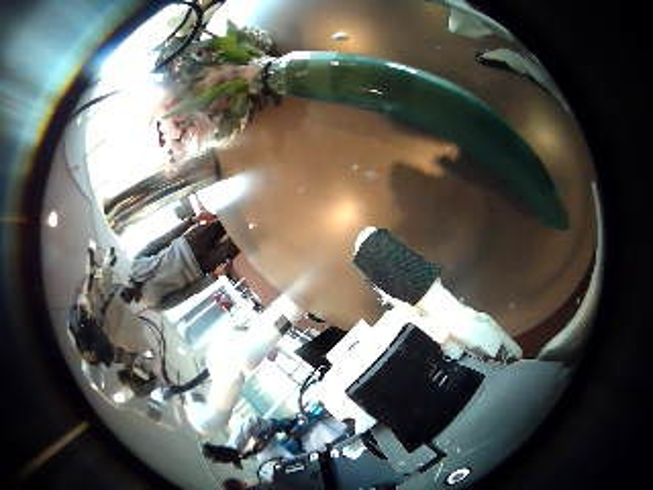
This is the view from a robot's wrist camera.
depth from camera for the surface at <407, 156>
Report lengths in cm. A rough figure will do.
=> Around 10 centimeters.
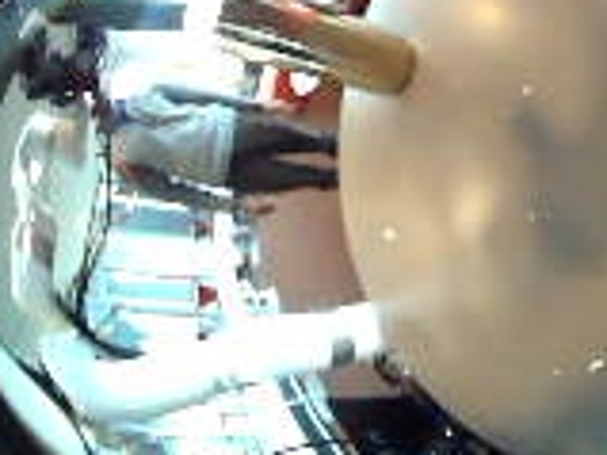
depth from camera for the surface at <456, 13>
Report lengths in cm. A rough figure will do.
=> Around 25 centimeters.
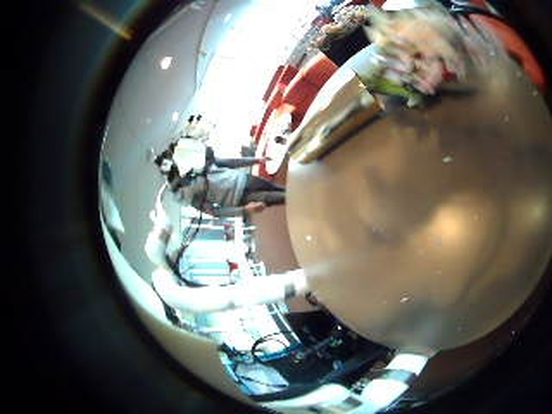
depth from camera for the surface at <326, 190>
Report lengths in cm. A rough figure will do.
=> Around 36 centimeters.
